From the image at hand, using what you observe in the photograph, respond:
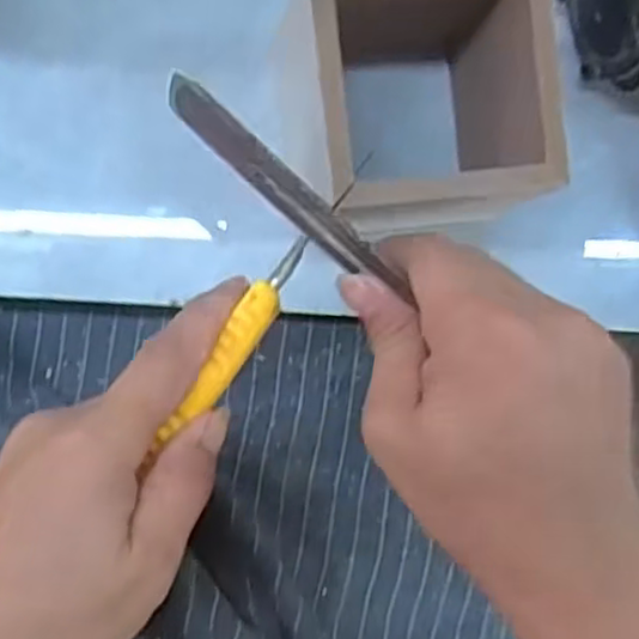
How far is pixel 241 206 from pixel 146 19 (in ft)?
0.296

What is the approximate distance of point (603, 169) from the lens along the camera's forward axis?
41.3 centimetres

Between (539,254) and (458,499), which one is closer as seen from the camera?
(458,499)

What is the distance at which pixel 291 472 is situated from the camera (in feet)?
1.253

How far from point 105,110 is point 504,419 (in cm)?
22.4

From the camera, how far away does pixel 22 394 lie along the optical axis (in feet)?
1.268

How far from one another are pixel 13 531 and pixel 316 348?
7.21 inches

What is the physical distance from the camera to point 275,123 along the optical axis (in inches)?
15.13

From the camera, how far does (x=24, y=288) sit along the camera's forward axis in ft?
1.183

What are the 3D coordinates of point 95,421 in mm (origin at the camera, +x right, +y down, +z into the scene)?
(-72, 33, 269)

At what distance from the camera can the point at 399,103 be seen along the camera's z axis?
399 millimetres

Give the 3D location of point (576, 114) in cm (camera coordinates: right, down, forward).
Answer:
(12.0, -9.5, 41.4)

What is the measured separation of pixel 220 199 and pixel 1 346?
125 mm

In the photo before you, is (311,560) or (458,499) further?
(311,560)

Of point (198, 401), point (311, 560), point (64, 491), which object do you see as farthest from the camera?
point (311, 560)

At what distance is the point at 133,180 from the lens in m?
0.376

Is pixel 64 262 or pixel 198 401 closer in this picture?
pixel 198 401

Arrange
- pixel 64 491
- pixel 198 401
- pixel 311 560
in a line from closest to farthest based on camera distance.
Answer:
1. pixel 64 491
2. pixel 198 401
3. pixel 311 560

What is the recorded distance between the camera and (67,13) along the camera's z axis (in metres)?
0.368

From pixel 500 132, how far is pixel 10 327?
0.779 feet

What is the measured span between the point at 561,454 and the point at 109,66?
0.816ft

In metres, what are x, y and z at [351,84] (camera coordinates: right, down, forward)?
(0.014, -0.106, 0.396)

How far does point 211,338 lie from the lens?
11.72 inches
